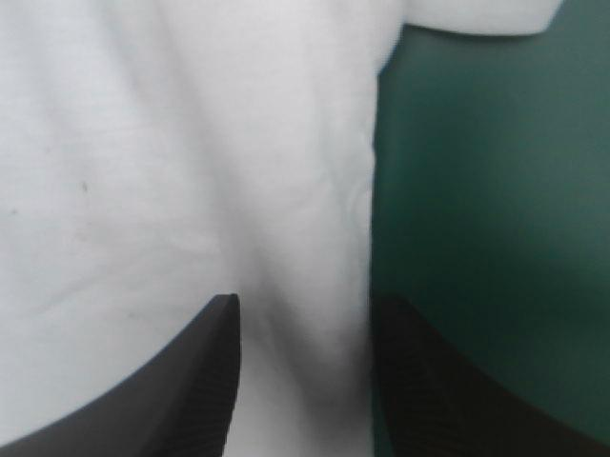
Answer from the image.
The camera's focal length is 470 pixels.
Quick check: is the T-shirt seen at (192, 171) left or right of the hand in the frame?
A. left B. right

A

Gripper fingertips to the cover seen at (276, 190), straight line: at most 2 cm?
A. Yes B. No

B

